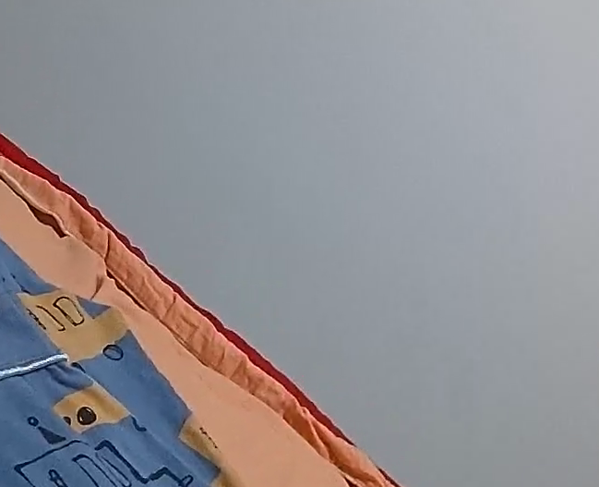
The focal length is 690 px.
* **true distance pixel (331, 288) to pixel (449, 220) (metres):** 0.29
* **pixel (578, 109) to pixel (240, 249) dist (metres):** 0.81
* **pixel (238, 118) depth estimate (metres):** 1.39
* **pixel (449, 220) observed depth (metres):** 1.44
